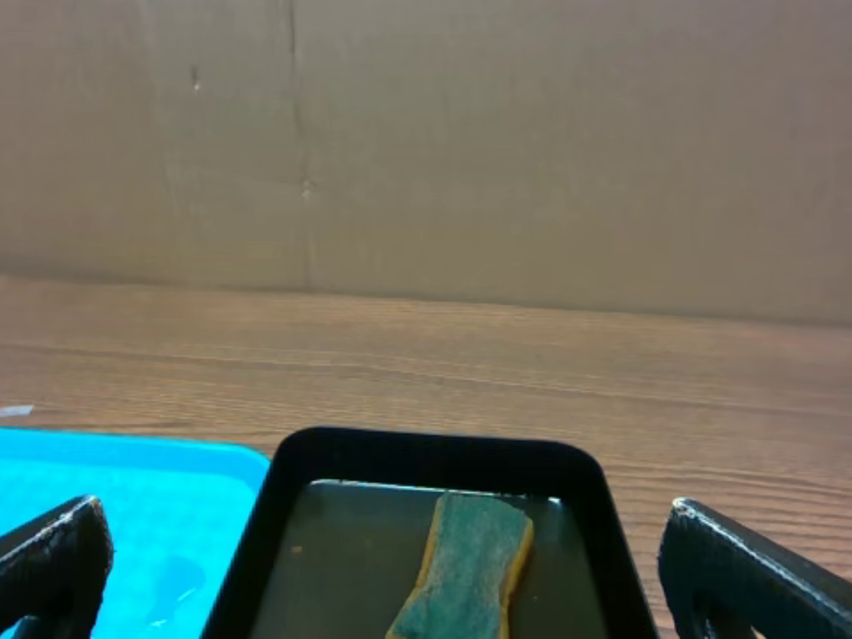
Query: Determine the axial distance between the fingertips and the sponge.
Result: Approximately 13.6 cm
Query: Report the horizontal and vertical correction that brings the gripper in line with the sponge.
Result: Right by 3.8 cm, down by 15.5 cm
